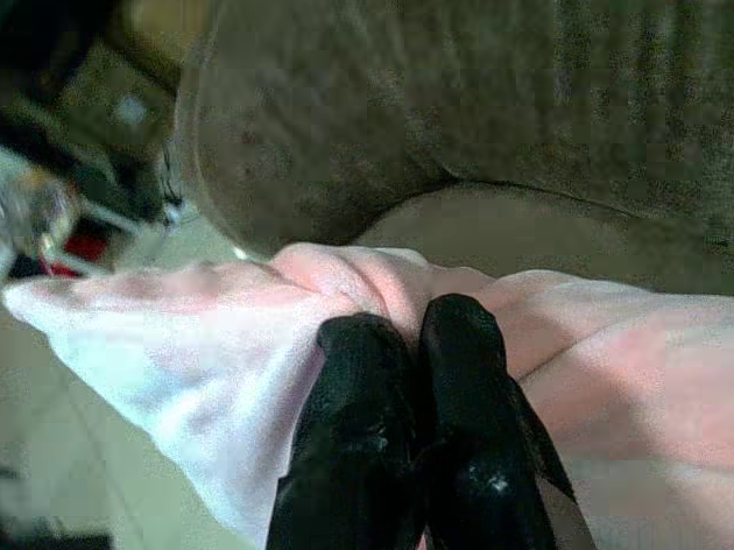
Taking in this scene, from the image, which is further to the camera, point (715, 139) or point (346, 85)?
point (346, 85)

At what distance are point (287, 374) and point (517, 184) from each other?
1.553 ft

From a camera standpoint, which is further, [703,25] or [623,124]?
[623,124]

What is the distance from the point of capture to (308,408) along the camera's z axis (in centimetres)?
7.0

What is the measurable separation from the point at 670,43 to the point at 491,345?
32.5 cm

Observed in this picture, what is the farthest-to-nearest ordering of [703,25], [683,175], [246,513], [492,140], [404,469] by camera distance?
[492,140], [683,175], [703,25], [246,513], [404,469]

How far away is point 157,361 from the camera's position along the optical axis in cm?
11.4

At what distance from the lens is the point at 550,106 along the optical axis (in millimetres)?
395

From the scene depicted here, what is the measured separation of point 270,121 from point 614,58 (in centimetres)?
34.1

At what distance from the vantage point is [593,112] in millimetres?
371

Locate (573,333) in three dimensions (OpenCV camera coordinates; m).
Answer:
(0.049, 0.014, 0.113)

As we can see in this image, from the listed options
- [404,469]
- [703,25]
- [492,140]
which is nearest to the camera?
[404,469]

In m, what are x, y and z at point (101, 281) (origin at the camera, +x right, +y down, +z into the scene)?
(-0.077, 0.002, 0.136)

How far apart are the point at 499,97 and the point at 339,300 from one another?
0.382 m

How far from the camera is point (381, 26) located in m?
0.442

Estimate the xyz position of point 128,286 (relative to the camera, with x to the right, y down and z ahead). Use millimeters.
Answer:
(-67, 3, 132)

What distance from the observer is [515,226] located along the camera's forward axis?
0.523 m

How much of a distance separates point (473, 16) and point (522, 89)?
7.2cm

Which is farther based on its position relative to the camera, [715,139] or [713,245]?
[713,245]

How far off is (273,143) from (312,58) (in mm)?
104

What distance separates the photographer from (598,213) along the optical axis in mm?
473

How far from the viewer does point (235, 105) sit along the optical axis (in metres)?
0.513

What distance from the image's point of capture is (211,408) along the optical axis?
0.366ft
